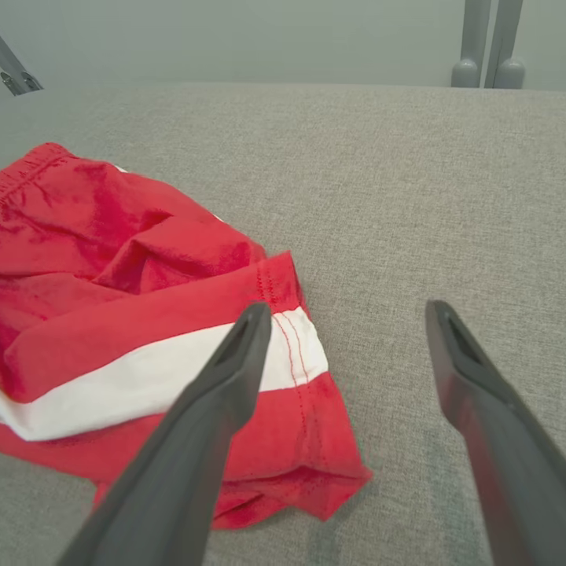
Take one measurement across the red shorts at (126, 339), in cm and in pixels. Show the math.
Real span ≈ 16.8 cm
Edges: (78, 476), (179, 191)
Span in the image = √((179 - 78)² + (476 - 191)²) = 302 px
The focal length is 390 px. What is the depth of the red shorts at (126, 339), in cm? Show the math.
Distance = focal length · real span / span in the image = 390 · 16.8 / 302 = 21.7 cm
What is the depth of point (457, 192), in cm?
26.3
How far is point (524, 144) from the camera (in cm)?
28.5
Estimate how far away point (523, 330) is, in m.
0.203
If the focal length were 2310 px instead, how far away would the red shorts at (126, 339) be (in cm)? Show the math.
Distance = focal length · real span / span in the image = 2310 · 16.8 / 302 = 128.5 cm
